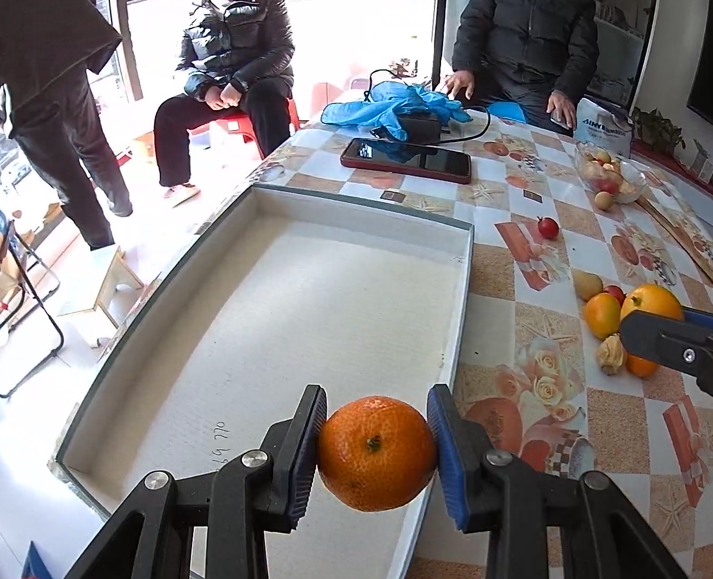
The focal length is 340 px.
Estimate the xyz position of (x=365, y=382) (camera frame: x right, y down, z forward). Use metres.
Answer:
(0.006, 0.059, 0.206)

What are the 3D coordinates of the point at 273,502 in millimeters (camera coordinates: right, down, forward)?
(-20, 48, 64)

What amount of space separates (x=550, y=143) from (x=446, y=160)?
0.893 feet

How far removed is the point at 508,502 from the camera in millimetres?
57

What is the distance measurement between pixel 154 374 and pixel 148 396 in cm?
1.7

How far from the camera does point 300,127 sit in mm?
1736

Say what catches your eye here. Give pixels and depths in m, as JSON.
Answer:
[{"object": "deep-orange tangerine", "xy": [377, 455], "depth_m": 0.084}, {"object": "shallow white-lined tray", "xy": [252, 352], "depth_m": 0.219}]

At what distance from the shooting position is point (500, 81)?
3.292 ft

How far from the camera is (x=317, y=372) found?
210mm

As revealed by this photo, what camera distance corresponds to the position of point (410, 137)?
435 millimetres

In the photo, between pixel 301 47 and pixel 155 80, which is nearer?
pixel 301 47

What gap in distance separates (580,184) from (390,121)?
0.292 metres

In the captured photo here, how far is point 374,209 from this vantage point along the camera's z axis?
0.282 meters

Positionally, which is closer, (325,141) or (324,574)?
(324,574)

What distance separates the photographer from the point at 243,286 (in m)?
0.259

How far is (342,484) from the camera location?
0.084m

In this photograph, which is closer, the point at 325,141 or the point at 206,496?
the point at 206,496

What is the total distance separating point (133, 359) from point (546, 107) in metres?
1.327
